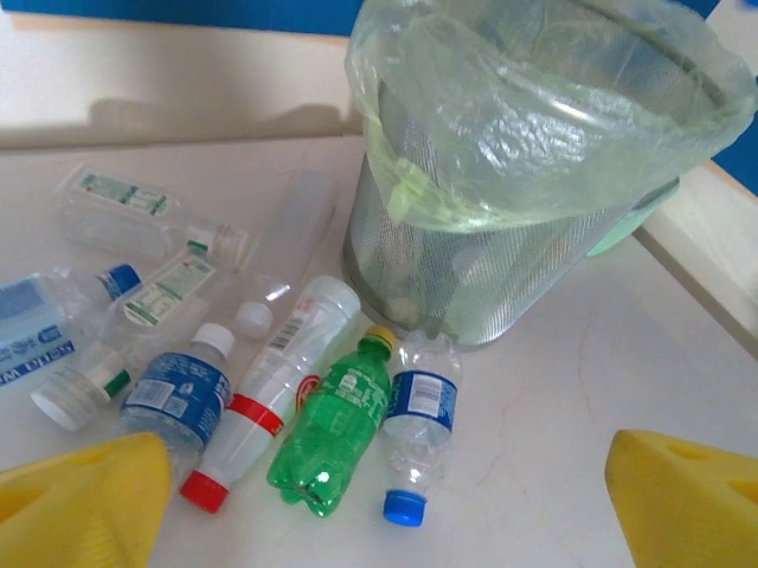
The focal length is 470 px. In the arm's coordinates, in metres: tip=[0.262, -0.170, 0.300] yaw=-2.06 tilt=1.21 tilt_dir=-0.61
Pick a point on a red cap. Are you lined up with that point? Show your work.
Red cap: at (201, 490)
Going straight down, the gripper lands: below the picture
Offset right in the picture ≈ -0.052 m
Offset up in the picture ≈ 0.071 m
Picture right, in the arm's axes = (cos(yaw), sin(yaw)) = (cos(-2.06), sin(-2.06)) = (-0.470, -0.883)
Picture up, in the arm's axes = (-sin(yaw), cos(yaw)) = (0.883, -0.470)
Move = offset right · picture right + offset up · picture up = -0.052 · (-0.470, -0.883) + 0.071 · (0.883, -0.470) = (0.087, 0.013) m
New position = tip + move = (0.262, -0.170) + (0.087, 0.013) = (0.349, -0.157) m
Distance to move = √(0.087² + 0.013²) = 0.088 m
Lined up (within 0.02 m)? 0.088 ≥ 0.02, so no
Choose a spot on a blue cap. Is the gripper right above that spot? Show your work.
Blue cap: at (404, 505)
Going straight down, the gripper lands: below the picture
Offset right in the picture ≈ 0.090 m
Offset up in the picture ≈ 0.072 m
Picture right, in the arm's axes = (cos(yaw), sin(yaw)) = (cos(-2.06), sin(-2.06)) = (-0.470, -0.883)
Picture up, in the arm's axes = (-sin(yaw), cos(yaw)) = (0.883, -0.470)
Move = offset right · picture right + offset up · picture up = 0.090 · (-0.470, -0.883) + 0.072 · (0.883, -0.470) = (0.021, -0.113) m
New position = tip + move = (0.262, -0.170) + (0.021, -0.113) = (0.283, -0.283) m
Distance to move = √(0.021² + (-0.113)²) = 0.115 m
Lined up (within 0.02 m)? 0.115 ≥ 0.02, so no
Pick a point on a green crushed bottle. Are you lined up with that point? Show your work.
Green crushed bottle: at (314, 464)
Going straight down, the gripper lands: below the picture
Offset right in the picture ≈ 0.019 m
Offset up in the picture ≈ 0.087 m
Picture right, in the arm's axes = (cos(yaw), sin(yaw)) = (cos(-2.06), sin(-2.06)) = (-0.470, -0.883)
Picture up, in the arm's axes = (-sin(yaw), cos(yaw)) = (0.883, -0.470)
Move = offset right · picture right + offset up · picture up = 0.019 · (-0.470, -0.883) + 0.087 · (0.883, -0.470) = (0.068, -0.058) m
New position = tip + move = (0.262, -0.170) + (0.068, -0.058) = (0.330, -0.228) m
Distance to move = √(0.068² + (-0.058)²) = 0.089 m
Lined up (within 0.02 m)? 0.089 ≥ 0.02, so no
